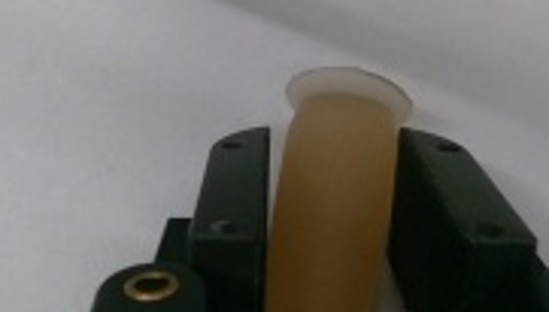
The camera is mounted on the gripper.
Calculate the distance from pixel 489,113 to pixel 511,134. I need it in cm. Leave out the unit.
0.5
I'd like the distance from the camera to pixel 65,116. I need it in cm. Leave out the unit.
11.7
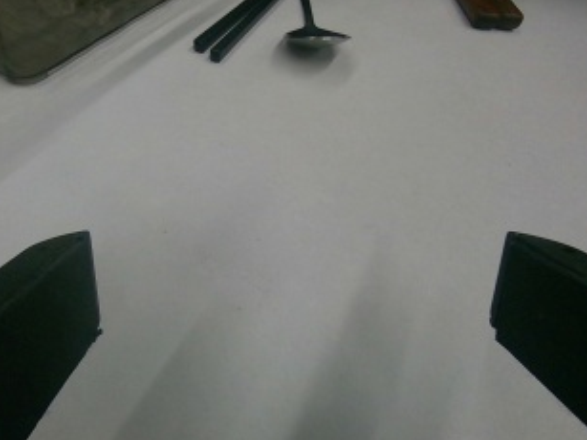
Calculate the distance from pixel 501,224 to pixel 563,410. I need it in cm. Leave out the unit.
7.3
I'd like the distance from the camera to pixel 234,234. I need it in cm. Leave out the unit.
15.6
